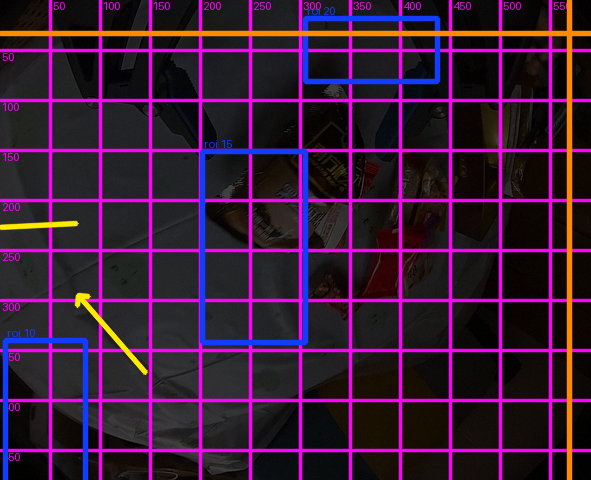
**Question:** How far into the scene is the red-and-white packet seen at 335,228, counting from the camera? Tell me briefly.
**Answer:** Its depth is about 0.152 m.

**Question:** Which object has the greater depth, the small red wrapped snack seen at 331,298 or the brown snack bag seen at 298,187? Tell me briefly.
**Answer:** It's the small red wrapped snack.

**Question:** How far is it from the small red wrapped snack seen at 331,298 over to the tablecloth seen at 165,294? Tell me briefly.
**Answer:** My estimate is 0.166 m.

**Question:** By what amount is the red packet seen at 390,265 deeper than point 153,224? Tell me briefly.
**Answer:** 0.083 m.

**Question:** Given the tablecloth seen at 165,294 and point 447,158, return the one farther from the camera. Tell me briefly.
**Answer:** Point 447,158 is farther.

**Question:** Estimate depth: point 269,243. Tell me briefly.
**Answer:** Estimated at 0.140 m.

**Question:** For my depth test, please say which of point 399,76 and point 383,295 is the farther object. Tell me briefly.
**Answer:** It would be point 383,295.

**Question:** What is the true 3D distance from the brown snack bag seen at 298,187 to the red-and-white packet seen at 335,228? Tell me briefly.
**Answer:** Roughly 0.042 m.

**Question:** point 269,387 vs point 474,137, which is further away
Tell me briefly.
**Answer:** Farther: point 269,387

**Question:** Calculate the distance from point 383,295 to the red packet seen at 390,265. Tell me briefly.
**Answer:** Just about 0.071 m.

